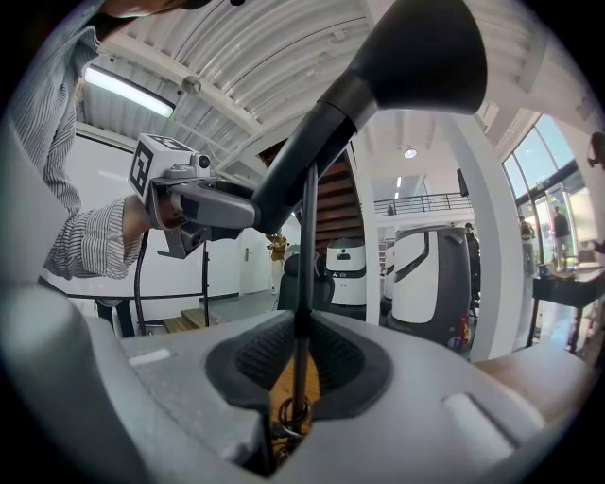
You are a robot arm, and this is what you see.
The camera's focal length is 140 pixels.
Input: Range to the thin upright stem seen at x=304, y=255?
A: 23.9 cm B: 5.1 cm C: 11.0 cm D: 2.3 cm
Output: C: 11.0 cm
Input: Which is closest to the camera between point x=371, y=206 and point x=349, y=157?
A: point x=371, y=206 B: point x=349, y=157
Output: A: point x=371, y=206
Input: point x=428, y=306 further than 40 cm from cam
A: No B: Yes
Output: B: Yes
Input: Work out how far point x=273, y=126 is from the thin upright stem seen at x=304, y=255.
A: 198.7 cm B: 115.7 cm
Output: A: 198.7 cm
Input: Camera-to-point x=402, y=251 range?
A: 112.5 cm B: 179.8 cm C: 287.2 cm
Output: A: 112.5 cm
Input: Looking at this photo, would you say point x=320, y=188 is nearer to the camera than point x=273, y=126?
A: Yes B: No
Output: B: No
